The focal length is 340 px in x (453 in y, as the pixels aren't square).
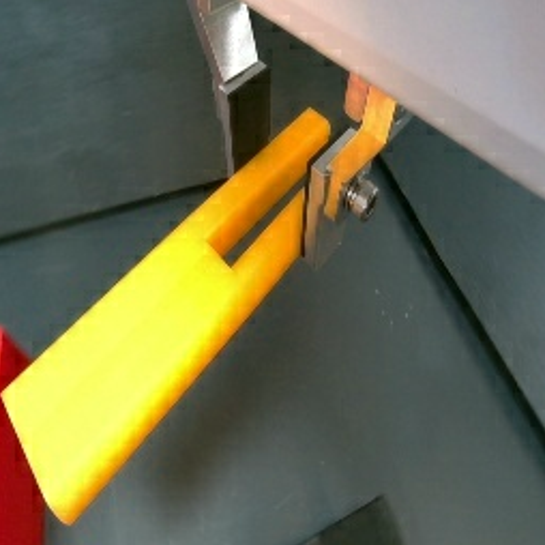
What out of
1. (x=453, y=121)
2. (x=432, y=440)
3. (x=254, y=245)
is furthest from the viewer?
(x=432, y=440)

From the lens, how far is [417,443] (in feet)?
0.680

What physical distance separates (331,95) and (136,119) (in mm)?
165

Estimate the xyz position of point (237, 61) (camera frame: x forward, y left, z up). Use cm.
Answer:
(13.4, 1.4, 6.4)

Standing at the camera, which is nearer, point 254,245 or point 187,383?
point 187,383

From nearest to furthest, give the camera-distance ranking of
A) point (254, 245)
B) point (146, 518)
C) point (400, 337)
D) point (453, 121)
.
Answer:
point (453, 121), point (254, 245), point (146, 518), point (400, 337)

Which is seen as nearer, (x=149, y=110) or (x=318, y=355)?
(x=318, y=355)

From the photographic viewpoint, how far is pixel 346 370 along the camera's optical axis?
0.738ft

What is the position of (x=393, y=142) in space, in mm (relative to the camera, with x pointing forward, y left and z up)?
(299, -108, 87)

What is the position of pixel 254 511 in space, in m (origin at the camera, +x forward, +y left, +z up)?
(0.185, 0.010, -0.100)

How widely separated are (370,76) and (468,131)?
2.2 cm

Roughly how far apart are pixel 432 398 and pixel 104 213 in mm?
262

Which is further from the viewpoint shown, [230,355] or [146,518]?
[230,355]

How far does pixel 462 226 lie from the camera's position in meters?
0.253

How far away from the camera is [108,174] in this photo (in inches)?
10.03

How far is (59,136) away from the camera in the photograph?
24.0 centimetres

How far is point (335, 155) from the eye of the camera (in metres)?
0.115

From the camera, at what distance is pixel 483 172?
250mm

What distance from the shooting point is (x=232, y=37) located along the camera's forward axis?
0.425 feet

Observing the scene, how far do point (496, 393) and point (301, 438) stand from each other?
0.444 feet

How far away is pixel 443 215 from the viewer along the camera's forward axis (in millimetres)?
263

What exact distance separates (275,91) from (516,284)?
0.209 meters

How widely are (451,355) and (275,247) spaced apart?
166 millimetres
